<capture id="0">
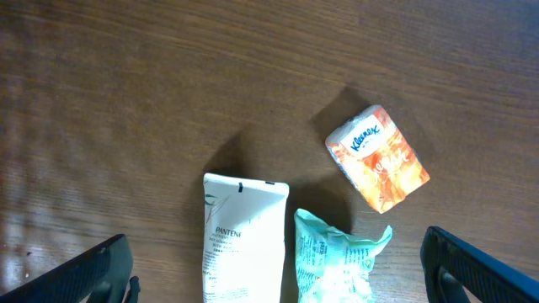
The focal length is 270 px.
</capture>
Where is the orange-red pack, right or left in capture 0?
right
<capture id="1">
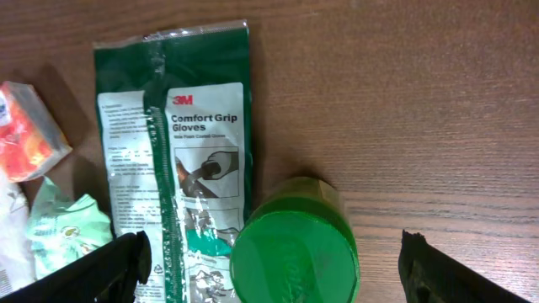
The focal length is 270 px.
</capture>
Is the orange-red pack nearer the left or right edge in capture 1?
left
